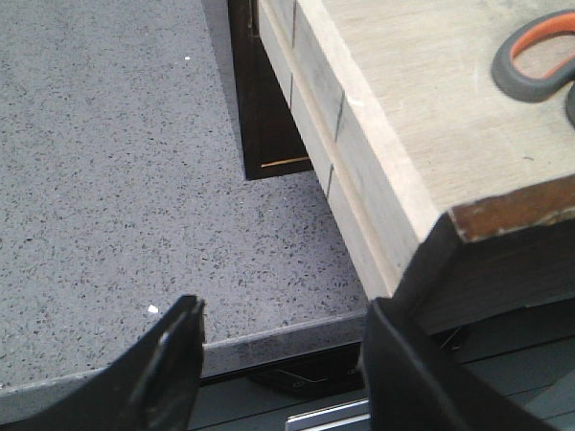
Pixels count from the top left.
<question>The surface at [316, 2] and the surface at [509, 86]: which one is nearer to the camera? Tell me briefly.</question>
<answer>The surface at [316, 2], by the look of it.</answer>
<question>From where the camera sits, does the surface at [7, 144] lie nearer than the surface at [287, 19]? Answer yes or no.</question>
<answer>No</answer>
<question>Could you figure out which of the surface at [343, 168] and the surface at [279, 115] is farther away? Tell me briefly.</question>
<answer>The surface at [279, 115], by depth.</answer>
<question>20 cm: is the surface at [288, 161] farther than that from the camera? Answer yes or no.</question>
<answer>Yes</answer>
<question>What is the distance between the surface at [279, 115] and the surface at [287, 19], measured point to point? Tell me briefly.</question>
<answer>About 10.9 cm.</answer>
